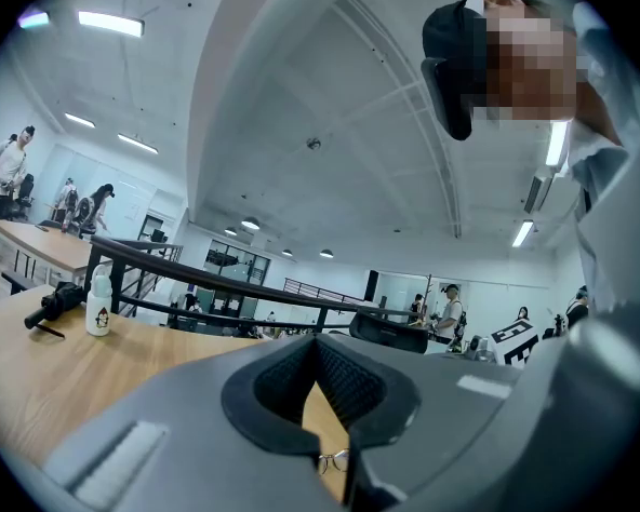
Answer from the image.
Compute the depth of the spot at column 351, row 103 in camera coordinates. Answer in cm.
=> 178.9
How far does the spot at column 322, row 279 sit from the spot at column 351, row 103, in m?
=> 5.027
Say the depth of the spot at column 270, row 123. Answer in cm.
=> 232.1
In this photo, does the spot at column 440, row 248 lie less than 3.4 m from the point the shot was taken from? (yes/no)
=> no
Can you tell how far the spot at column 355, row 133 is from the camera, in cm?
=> 229.8
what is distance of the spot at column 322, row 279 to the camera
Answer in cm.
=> 577.8
